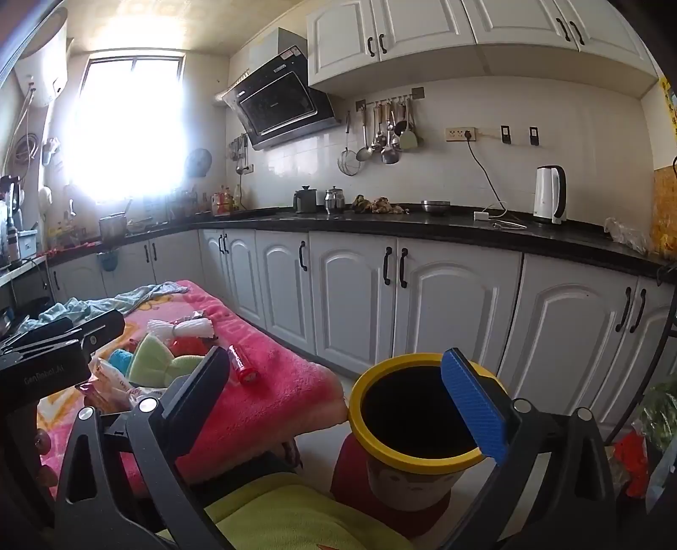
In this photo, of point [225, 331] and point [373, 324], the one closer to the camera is point [225, 331].
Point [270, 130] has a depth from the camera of 1.684 metres.
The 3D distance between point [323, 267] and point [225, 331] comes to 0.580 metres.
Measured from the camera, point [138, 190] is 1.702 metres away.
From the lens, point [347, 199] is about 1.544 metres away.
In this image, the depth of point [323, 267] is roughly 1.041 metres.
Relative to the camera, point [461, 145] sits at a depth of 1.033 metres.
